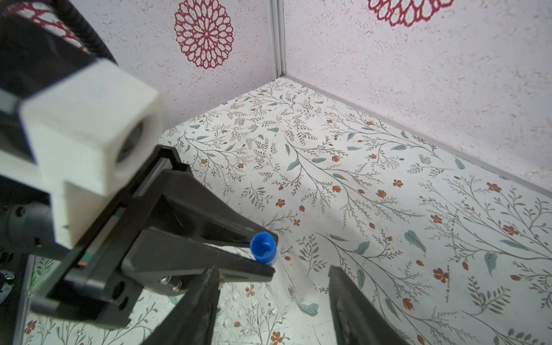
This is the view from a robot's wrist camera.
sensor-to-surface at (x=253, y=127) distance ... 50.7 cm.
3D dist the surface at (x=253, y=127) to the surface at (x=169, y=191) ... 40.4 cm.
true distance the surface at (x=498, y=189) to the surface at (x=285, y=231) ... 35.7 cm.
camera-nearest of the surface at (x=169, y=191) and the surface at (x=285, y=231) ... The surface at (x=169, y=191).
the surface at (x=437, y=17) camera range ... 34.5 cm.
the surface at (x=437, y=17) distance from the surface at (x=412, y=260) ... 39.5 cm.
